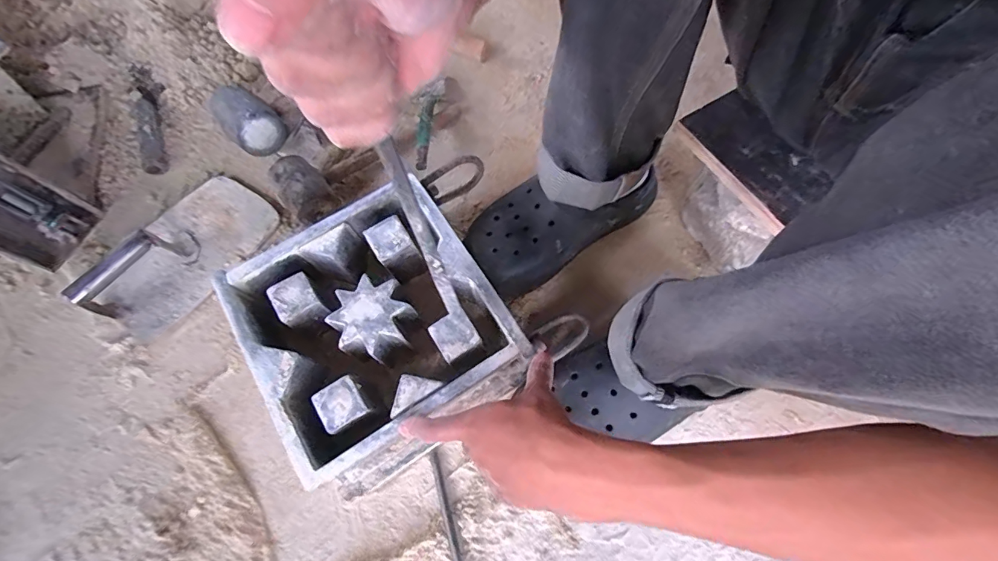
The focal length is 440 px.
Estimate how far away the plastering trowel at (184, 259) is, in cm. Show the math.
Edges: (107, 317), (258, 194)
True size ≈ 24.4 cm
Size in the image = √((258 - 107)² + (317 - 194)²) = 195 px
Depth = focal length × true size / size in the image = 440 × 24.4 / 195 = 55.1 cm
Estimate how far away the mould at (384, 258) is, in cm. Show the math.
Edges: (265, 404), (491, 284)
True size ≈ 27.3 cm
Size in the image = √((491 - 265)² + (404 - 284)²) = 256 px
Depth = focal length × true size / size in the image = 440 × 27.3 / 256 = 46.9 cm
